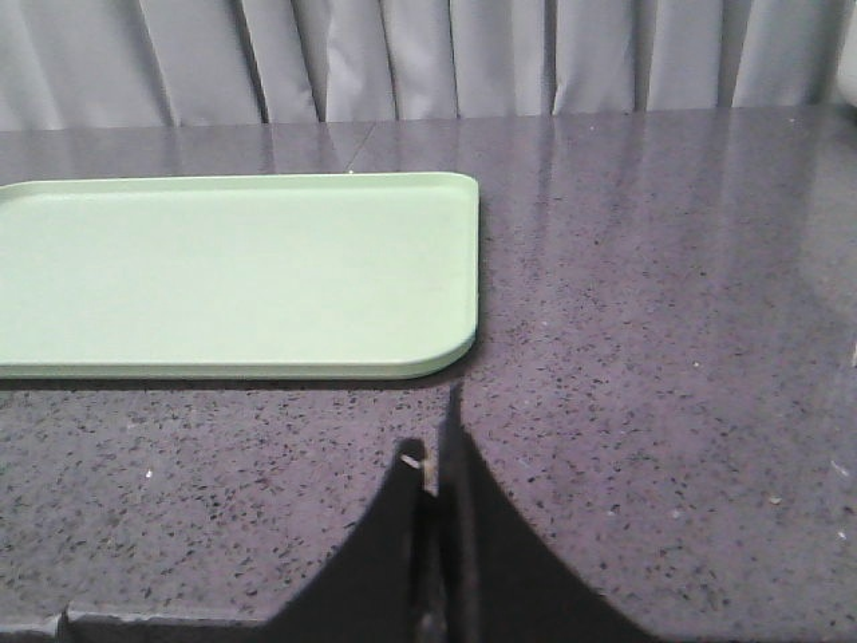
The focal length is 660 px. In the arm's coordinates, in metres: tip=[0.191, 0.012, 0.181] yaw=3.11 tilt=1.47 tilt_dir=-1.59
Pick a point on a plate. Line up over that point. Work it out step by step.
Plate: pixel (243, 275)
Going straight down, the gripper lands: below the image
Offset right in the image ≈ -0.115 m
Offset up in the image ≈ 0.254 m
Image right, in the arm's axes = (cos(yaw), sin(yaw)) = (cos(3.11), sin(3.11)) = (-1.000, 0.032)
Image up, in the arm's axes = (-sin(yaw), cos(yaw)) = (-0.032, -1.000)
Move = offset right * image right + offset up * image up = -0.115 * (-1.000, 0.032) + 0.254 * (-0.032, -1.000) = (0.107, -0.258) m
Target = tip + move = (0.191, 0.012) + (0.107, -0.258) = (0.298, -0.246) m
Distance to move = sqrt(0.107^2 + (-0.258)^2) = 0.279 m
Lined up before moving (within 0.02 m)? 0.279 >= 0.02, so no
